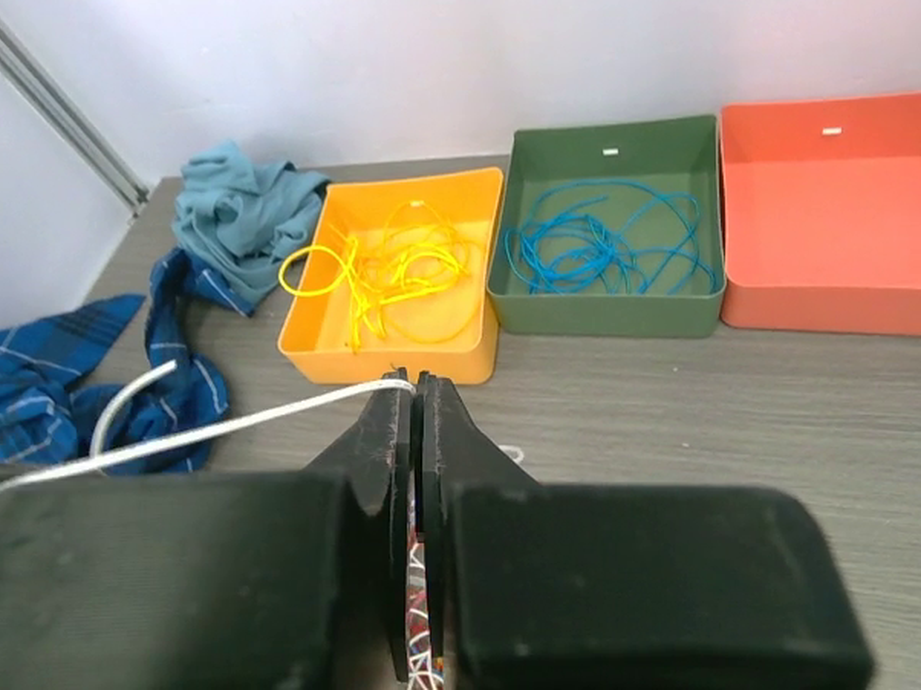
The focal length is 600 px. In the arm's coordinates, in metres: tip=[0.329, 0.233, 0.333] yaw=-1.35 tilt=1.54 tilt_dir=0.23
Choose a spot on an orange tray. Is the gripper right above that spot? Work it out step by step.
Orange tray: at (320, 326)
Where the gripper would land: (569, 637)
Offset right in the picture ~ -0.202 m
Offset up in the picture ~ 0.280 m
Picture right, in the arm's axes = (cos(yaw), sin(yaw)) = (cos(-1.35), sin(-1.35)) = (0.219, -0.976)
Picture up, in the arm's axes = (-sin(yaw), cos(yaw)) = (0.976, 0.219)
Move = offset right * picture right + offset up * picture up = -0.202 * (0.219, -0.976) + 0.280 * (0.976, 0.219) = (0.229, 0.258) m
Target = tip + move = (0.329, 0.233) + (0.229, 0.258) = (0.558, 0.491) m
Distance to move = sqrt(0.229**2 + 0.258**2) = 0.345 m
Lined up (within 0.02 m)? 0.345 >= 0.02, so no
